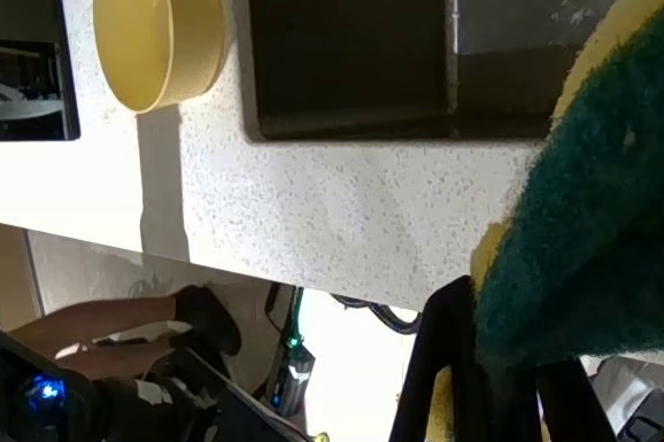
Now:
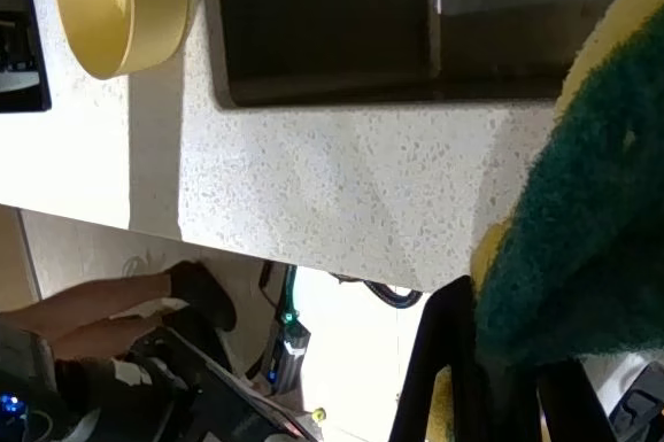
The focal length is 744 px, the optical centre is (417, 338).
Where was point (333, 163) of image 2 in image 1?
[360, 195]
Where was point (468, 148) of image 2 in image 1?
[491, 183]
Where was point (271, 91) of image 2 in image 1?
[296, 125]
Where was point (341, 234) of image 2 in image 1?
[366, 262]
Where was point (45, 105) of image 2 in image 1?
[72, 133]
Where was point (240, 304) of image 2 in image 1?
[245, 329]
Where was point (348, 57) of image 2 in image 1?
[370, 94]
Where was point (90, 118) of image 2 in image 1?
[113, 146]
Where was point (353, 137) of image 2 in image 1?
[380, 170]
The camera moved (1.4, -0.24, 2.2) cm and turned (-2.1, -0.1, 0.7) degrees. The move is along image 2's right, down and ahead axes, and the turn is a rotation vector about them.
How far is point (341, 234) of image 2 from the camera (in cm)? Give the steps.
Same point in image 1: (366, 262)
Lens distortion: small
Corrected for the turn = (366, 262) rotated by (2.1, 0.1, -0.7) degrees = (366, 235)
Parallax in x = 366 - 341 = 25 px
Pixels from centre = 366 - 417 = -51 px
Depth = (focal length × move right - pixels from centre × move ahead) / parallax = (744 × 1.4 - (-51) × 2.2) / 25 = (1041.6 - (-112.2)) / 25 = 1153.8 / 25 = 46.2 cm
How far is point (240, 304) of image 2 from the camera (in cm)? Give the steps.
Same point in image 1: (245, 329)
Lens distortion: small
Corrected for the turn = (245, 329) rotated by (2.1, 0.1, -0.7) degrees = (246, 304)
Parallax in x = 246 - 240 = 6 px, too small to triangulate
Depth ≈ 213.0 cm
